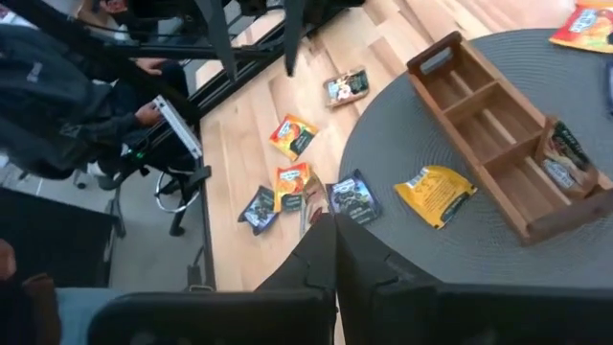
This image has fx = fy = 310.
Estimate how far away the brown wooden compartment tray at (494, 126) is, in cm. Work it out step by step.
Actual size ≈ 24.5 cm
Edges: (442, 38), (576, 226)
Size in pixels = sqrt((576 - 442)^2 + (226 - 38)^2) = 231 px
Distance = focal length * actual size / size in pixels = 310 * 24.5 / 231 = 32.9 cm
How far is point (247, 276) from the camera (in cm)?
48.3
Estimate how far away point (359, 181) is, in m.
0.427
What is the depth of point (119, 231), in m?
2.316
